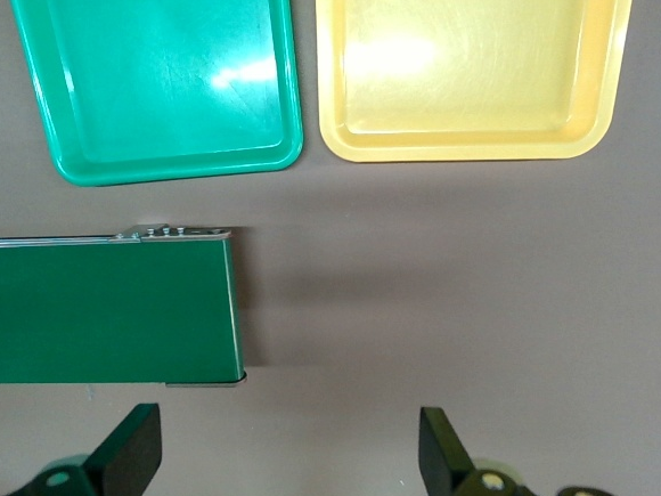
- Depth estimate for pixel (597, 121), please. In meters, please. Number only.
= 0.408
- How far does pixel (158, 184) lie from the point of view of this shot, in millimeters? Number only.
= 462
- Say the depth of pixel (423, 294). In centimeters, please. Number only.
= 48.4
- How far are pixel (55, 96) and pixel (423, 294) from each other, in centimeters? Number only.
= 42.6
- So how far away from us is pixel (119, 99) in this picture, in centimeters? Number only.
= 44.0
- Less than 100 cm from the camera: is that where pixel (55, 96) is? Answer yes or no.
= Yes.
